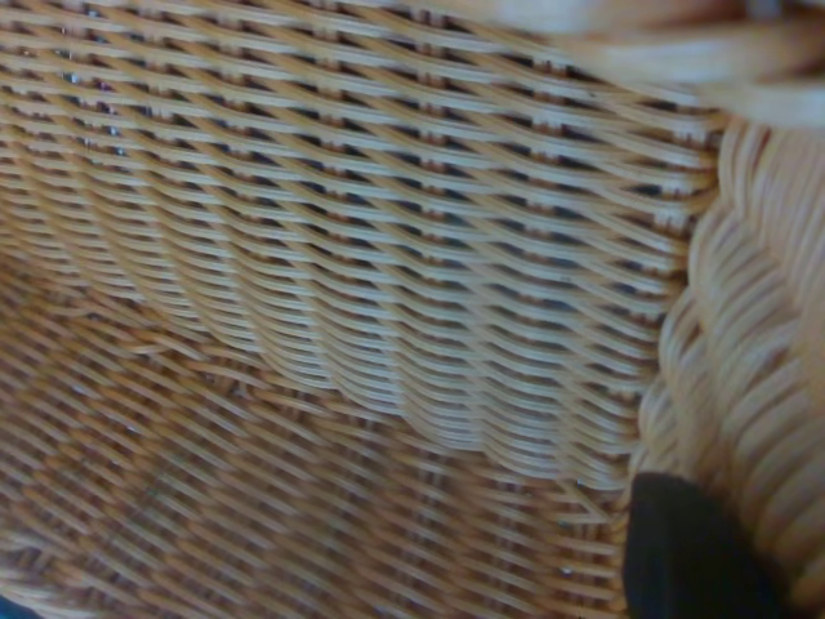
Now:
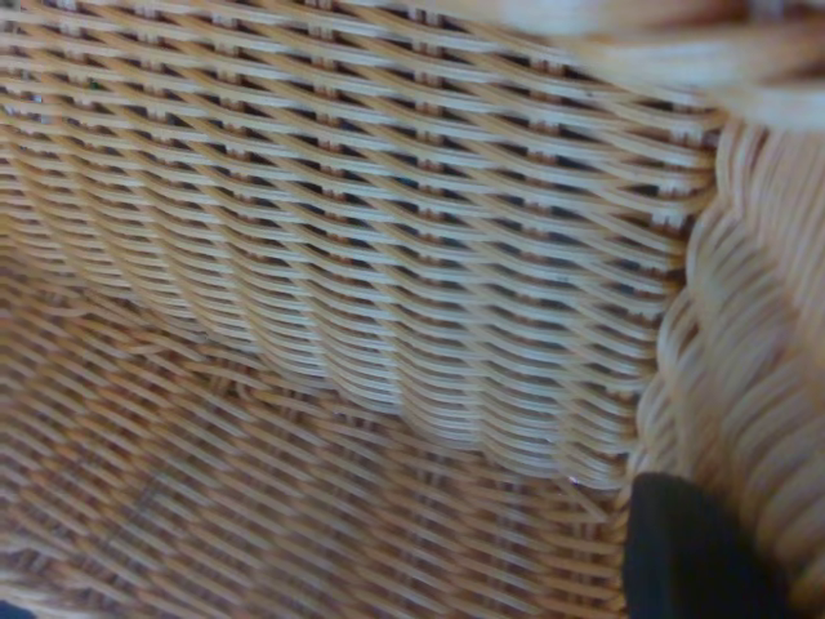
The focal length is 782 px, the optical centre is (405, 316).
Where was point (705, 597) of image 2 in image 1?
on the gripper
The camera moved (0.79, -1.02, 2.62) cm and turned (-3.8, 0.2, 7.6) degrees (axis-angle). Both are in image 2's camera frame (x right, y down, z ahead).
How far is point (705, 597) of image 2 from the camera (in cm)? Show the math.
In image 1: it moves with the camera, so can't triangulate
Estimated depth ~ 8.8 cm
